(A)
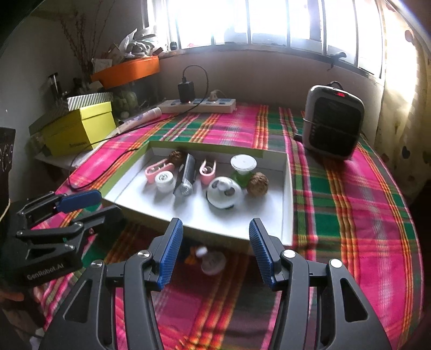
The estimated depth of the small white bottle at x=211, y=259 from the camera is 14 cm.
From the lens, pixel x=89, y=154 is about 36 cm away.
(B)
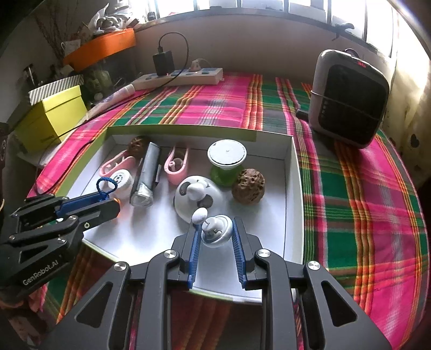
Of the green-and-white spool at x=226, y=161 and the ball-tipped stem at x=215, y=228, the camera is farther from the green-and-white spool.
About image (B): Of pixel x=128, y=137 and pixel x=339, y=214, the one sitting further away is pixel x=128, y=137.
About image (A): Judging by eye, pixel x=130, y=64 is 40 cm from the camera.
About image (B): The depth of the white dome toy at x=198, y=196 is 13 cm.
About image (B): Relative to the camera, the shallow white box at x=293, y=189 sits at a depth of 12 cm.
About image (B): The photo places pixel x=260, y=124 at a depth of 22 cm.
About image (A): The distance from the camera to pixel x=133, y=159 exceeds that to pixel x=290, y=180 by 7 cm.
